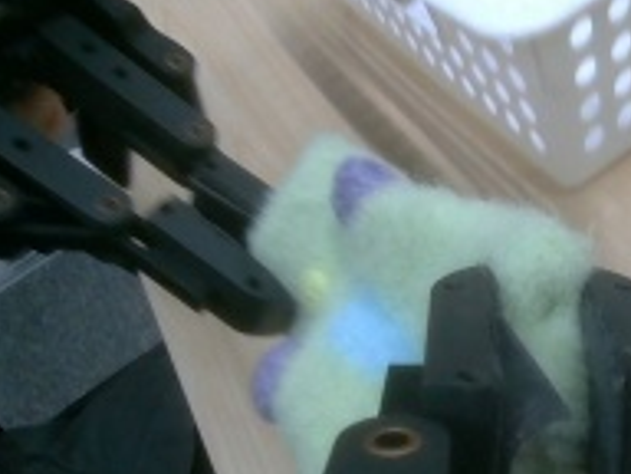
Which is nearer in depth, point (382, 459) or point (77, 297)? Format: JSON
Answer:
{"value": "point (382, 459)"}
Give the depth of point (504, 146) relative to the camera. Use millimetres. Format: JSON
Answer:
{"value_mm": 285}
what depth is point (251, 264) at
Use millimetres. Format: JSON
Answer:
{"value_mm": 180}
the depth at point (379, 153)? Use millimetres. Format: JSON
Answer:
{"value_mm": 313}
What's the depth to point (616, 406)? Use millimetres. Format: JSON
Answer:
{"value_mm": 69}
Calculate the distance from point (382, 459) to point (504, 146). Use millimetres. Format: JSON
Answer:
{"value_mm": 241}
Tell me the distance from the viewpoint to point (307, 77). Use millimetres. Format: JSON
Answer:
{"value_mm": 365}
Can you measure point (379, 153) to point (616, 406)? Use millimetres. Format: JSON
Answer:
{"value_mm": 250}
